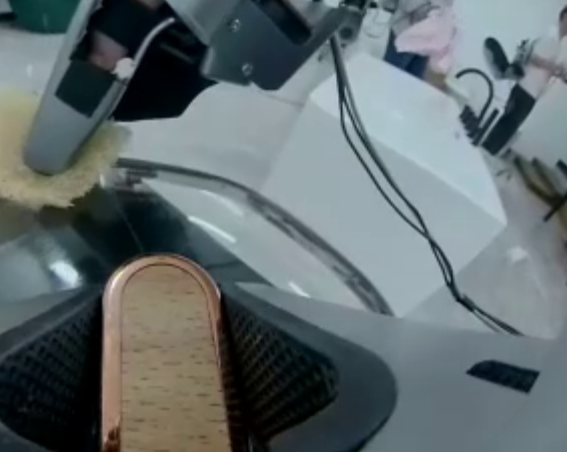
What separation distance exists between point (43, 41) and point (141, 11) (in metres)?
2.518

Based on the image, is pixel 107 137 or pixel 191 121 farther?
pixel 191 121

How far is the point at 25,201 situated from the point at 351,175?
1.026 metres

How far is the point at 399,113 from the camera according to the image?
1262 millimetres

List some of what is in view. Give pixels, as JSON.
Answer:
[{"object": "wooden knob", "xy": [165, 381]}]

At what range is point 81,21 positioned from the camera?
0.081m

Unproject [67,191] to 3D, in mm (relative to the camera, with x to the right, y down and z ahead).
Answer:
(-113, -14, 135)

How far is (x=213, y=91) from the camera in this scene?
195.2cm

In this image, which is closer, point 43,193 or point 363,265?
point 43,193

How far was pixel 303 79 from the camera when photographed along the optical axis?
285.8 centimetres

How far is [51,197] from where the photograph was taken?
13.0 cm

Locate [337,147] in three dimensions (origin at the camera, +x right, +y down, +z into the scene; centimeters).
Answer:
(18.5, -25.1, 103.3)

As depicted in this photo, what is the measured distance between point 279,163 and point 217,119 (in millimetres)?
777

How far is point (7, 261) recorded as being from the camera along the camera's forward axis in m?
0.114

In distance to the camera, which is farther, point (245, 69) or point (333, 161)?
point (333, 161)

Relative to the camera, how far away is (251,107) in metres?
2.014

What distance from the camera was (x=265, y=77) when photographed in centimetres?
13.8
